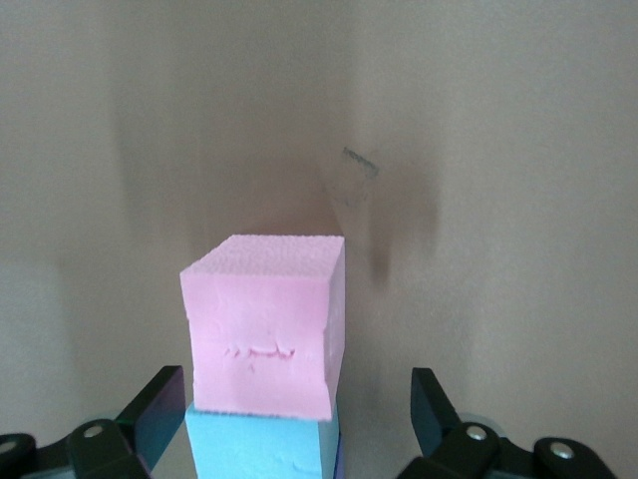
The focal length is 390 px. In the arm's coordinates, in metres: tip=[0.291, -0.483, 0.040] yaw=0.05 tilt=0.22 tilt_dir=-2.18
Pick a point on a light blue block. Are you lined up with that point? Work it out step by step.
Light blue block: at (235, 446)
Where the gripper would land: (297, 390)
Error right in the picture ≈ -0.026 m
Error up in the picture ≈ -0.024 m
Picture right, in the arm's axes = (cos(yaw), sin(yaw)) = (cos(0.05), sin(0.05)) = (0.999, 0.050)
Picture up, in the arm's axes = (-sin(yaw), cos(yaw)) = (-0.050, 0.999)
Move = error right * picture right + error up * picture up = -0.026 * (0.999, 0.050) + (-0.024) * (-0.050, 0.999) = (-0.025, -0.025) m
New position = tip + move = (0.291, -0.483) + (-0.025, -0.025) = (0.266, -0.508) m
Distance to move = sqrt((-0.025)^2 + (-0.025)^2) = 0.035 m
Lined up (within 0.02 m)? 0.035 >= 0.02, so no
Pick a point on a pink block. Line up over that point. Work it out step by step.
Pink block: at (264, 296)
Where the gripper would land: (297, 390)
Error right in the picture ≈ -0.009 m
Error up in the picture ≈ 0.046 m
Picture right, in the arm's axes = (cos(yaw), sin(yaw)) = (cos(0.05), sin(0.05)) = (0.999, 0.050)
Picture up, in the arm's axes = (-sin(yaw), cos(yaw)) = (-0.050, 0.999)
Move = error right * picture right + error up * picture up = -0.009 * (0.999, 0.050) + 0.046 * (-0.050, 0.999) = (-0.011, 0.046) m
New position = tip + move = (0.291, -0.483) + (-0.011, 0.046) = (0.280, -0.437) m
Distance to move = sqrt((-0.011)^2 + 0.046^2) = 0.047 m
Lined up to begin with (within 0.02 m)? 0.047 >= 0.02, so no
